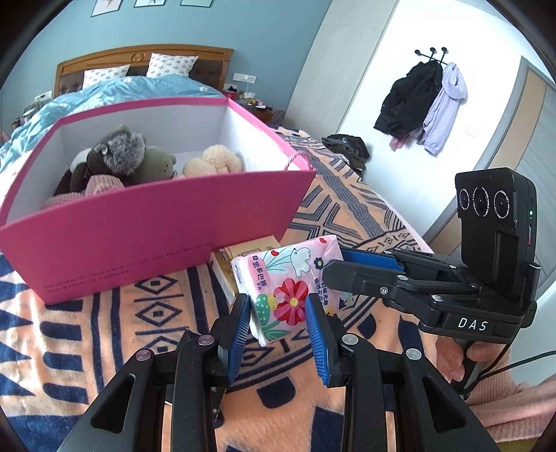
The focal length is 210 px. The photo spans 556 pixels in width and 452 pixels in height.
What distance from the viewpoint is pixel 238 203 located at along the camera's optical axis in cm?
16.6

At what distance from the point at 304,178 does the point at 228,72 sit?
215.5 cm

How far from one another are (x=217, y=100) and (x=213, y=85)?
5.885 feet

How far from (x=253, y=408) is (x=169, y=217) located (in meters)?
0.157

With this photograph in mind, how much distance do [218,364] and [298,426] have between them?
4.87 inches

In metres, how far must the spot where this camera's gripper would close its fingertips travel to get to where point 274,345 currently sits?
0.069

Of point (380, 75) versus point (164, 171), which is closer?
point (164, 171)

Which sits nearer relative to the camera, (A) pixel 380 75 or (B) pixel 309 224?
(B) pixel 309 224

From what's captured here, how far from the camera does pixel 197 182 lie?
0.127 meters

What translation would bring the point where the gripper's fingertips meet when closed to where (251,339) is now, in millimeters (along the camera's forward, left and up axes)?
(42, 25, -47)

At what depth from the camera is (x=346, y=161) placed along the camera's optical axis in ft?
4.712

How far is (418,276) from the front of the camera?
0.145m

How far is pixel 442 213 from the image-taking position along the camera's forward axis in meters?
1.081

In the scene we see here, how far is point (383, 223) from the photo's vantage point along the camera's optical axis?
1.248ft

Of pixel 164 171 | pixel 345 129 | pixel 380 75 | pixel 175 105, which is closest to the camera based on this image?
pixel 164 171

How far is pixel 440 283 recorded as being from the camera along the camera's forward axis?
99 mm

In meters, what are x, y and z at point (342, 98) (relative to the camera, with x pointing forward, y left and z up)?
(1.483, -0.543, 1.278)

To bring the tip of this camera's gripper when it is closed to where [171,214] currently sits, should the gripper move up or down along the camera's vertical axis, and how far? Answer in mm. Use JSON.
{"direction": "up", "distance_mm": 57}

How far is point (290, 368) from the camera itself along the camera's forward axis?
0.164m

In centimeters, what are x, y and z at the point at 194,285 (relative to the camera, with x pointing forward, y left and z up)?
(18.6, 8.0, -3.8)

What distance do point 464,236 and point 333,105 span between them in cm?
194.5

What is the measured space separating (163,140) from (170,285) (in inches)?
9.66

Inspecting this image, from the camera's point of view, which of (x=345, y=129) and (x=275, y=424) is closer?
(x=275, y=424)

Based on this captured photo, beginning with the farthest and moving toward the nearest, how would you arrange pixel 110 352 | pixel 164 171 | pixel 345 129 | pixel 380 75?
1. pixel 345 129
2. pixel 380 75
3. pixel 164 171
4. pixel 110 352

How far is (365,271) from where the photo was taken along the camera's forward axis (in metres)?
0.116

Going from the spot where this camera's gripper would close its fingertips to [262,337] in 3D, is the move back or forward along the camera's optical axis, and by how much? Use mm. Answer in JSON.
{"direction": "back", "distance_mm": 19}

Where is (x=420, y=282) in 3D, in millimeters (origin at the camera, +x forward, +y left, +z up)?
(100, -79, -21)
